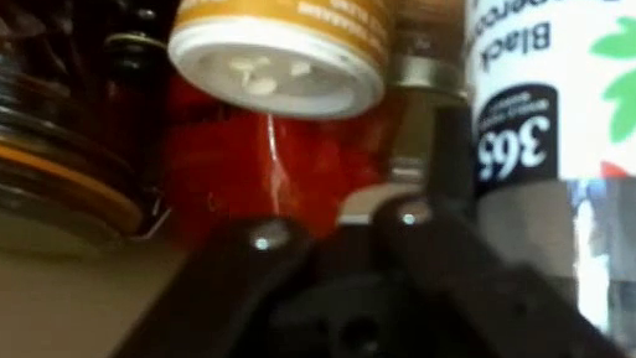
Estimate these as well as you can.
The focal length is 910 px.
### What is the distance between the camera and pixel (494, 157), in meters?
0.138 m.

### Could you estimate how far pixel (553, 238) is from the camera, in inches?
5.0 in.

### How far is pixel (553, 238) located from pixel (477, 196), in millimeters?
16 mm.

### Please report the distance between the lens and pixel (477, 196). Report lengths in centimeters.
14.0 cm.

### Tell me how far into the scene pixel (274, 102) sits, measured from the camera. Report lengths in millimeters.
222 mm.

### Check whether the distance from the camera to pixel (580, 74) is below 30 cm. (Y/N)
Y.

